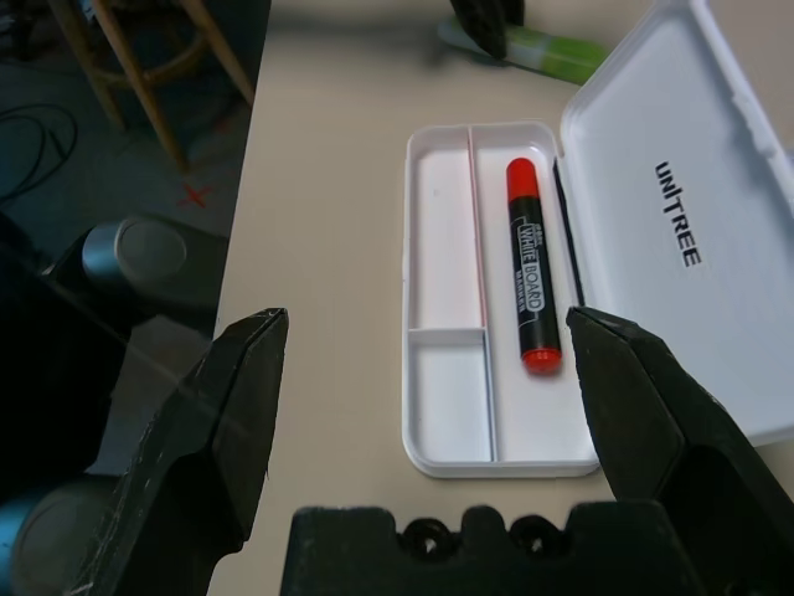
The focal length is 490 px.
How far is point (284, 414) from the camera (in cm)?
22.4
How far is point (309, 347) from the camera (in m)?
0.240
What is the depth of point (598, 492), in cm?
19.5
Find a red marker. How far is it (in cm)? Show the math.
Location: (539, 334)
Edges: (514, 268), (547, 264)
Span in the image = sqrt((547 - 514)^2 + (268 - 264)^2) = 33 px
Physical span: about 1.5 cm
Depth = focal length * physical span / span in the image = 490 * 1.5 / 33 = 22.3 cm
